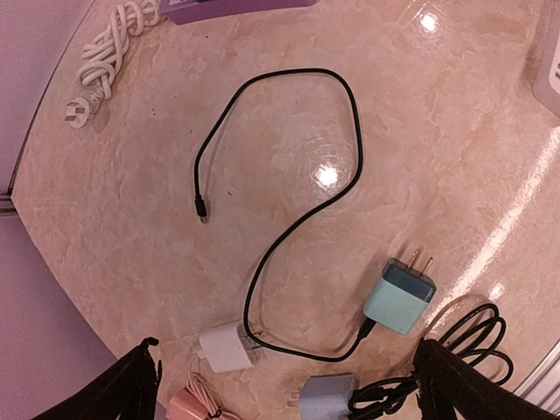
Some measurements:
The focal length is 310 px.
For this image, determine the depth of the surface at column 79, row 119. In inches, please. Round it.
Its depth is about 11 inches.
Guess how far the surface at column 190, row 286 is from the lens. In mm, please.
I'd say 287 millimetres.
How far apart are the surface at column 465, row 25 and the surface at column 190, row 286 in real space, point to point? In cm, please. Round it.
Around 35 centimetres.
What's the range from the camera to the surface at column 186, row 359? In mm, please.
The surface at column 186, row 359 sits about 294 millimetres away.
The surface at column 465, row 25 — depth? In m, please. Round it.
It's about 0.20 metres away.
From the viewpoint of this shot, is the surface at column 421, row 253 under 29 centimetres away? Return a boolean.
True
